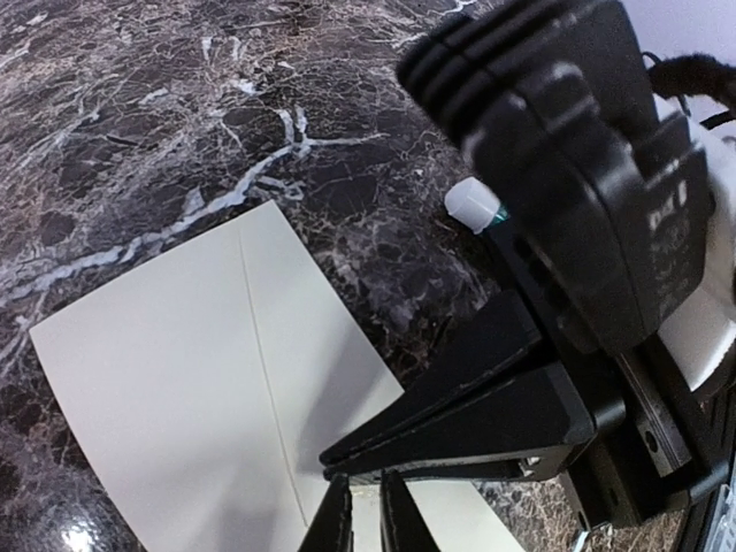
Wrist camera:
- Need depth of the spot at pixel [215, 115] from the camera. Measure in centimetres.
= 16.7
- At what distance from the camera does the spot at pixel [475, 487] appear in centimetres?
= 13.8
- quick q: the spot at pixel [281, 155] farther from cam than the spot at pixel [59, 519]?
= yes
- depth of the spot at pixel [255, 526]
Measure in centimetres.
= 10.9
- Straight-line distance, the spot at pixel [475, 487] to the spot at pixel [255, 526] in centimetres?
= 8.6
